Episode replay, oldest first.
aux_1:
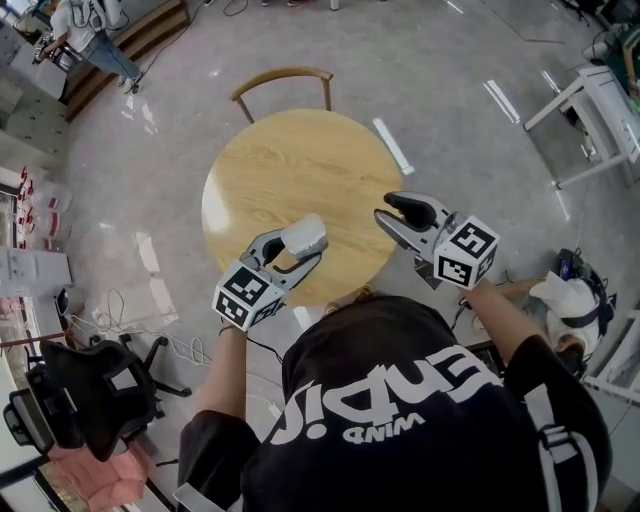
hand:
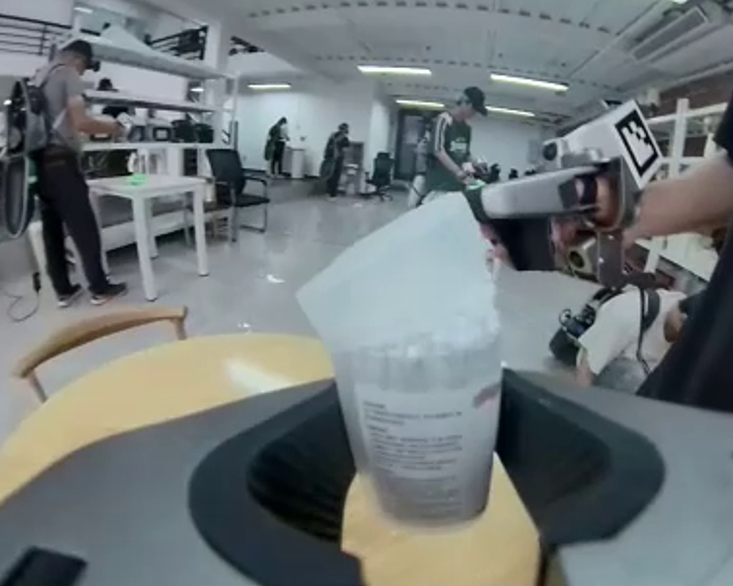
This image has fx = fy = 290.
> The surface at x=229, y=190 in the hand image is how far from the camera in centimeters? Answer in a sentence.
The camera is 289 centimeters from the surface at x=229, y=190 in the hand image.
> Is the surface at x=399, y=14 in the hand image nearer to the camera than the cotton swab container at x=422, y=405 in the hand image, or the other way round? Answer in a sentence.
The cotton swab container at x=422, y=405 in the hand image sits closer.
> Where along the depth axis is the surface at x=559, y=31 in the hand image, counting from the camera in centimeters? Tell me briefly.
201 centimeters or so.
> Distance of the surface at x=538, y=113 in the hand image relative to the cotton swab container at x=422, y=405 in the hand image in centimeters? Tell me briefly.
630 centimeters or so.
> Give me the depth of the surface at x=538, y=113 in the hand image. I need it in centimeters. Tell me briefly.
426 centimeters or so.
